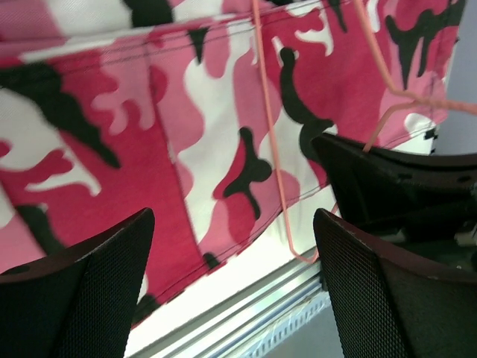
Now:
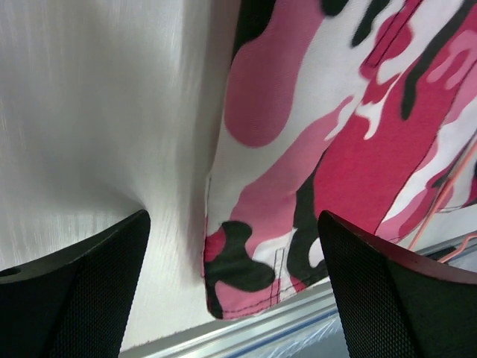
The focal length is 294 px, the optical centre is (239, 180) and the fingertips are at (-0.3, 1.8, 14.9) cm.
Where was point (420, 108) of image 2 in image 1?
[127, 154]
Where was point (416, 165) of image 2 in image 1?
[179, 191]
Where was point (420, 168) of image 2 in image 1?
[189, 191]
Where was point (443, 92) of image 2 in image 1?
[143, 133]
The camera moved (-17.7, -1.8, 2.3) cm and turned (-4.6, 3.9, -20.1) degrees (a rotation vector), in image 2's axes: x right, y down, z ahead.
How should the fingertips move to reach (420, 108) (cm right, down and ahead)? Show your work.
Same point in image 1: (127, 154)
Lens distortion: small
Corrected for the turn = (127, 154) rotated by (4.6, -3.9, 20.1) degrees = (123, 87)
Disparity in x = 123 − 420 = -297 px
Pixels from centre = 123 − 239 = -116 px
Depth = (focal length × move right − pixels from centre × move ahead) / disparity = (294 × (-17.7) − (-116) × 2.3) / (-297) = (-5203.8 − (-266.8)) / (-297) = -4937 / (-297) = 16.6 cm
Right of the camera ≈ 10.4 cm
Down from the camera ≈ -4.1 cm
From the fingertips = (right, down, depth) − fingertips = (10.4, -4.1, 16.6) − (-0.3, 1.8, 14.9) = (10.7, -5.9, 1.7) cm
If I closed now, would that point be between the fingertips? no
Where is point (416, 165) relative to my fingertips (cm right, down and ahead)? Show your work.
Same point in image 1: (179, 191)
Lens distortion: small
Corrected for the turn = (179, 191) rotated by (4.6, -3.9, 20.1) degrees = (162, 143)
Disparity in x = 162 − 416 = -254 px
Pixels from centre = 162 − 239 = -77 px
Depth = (focal length × move right − pixels from centre × move ahead) / disparity = (294 × (-17.7) − (-77) × 2.3) / (-254) = (-5203.8 − (-177.1)) / (-254) = -5026.7 / (-254) = 19.8 cm
Right of the camera ≈ 12.1 cm
Down from the camera ≈ -1.0 cm
From the fingertips = (right, down, depth) − fingertips = (12.1, -1.0, 19.8) − (-0.3, 1.8, 14.9) = (12.4, -2.8, 4.9) cm
If I closed now, would that point be between the fingertips? no
